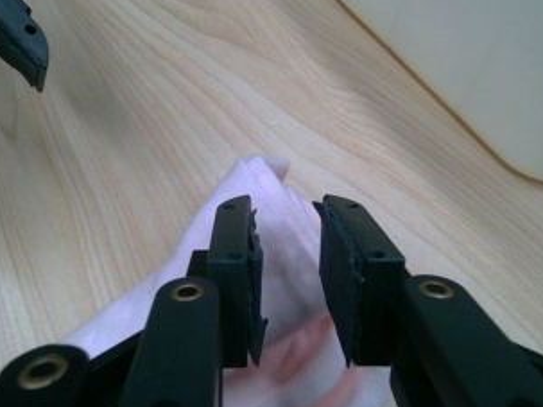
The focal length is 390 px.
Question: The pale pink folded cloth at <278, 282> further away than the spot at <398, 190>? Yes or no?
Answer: no

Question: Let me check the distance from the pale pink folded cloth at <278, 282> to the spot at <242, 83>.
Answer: 13.7 centimetres

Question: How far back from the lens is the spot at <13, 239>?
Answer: 14.4 centimetres

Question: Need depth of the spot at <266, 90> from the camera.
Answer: 20.1 centimetres

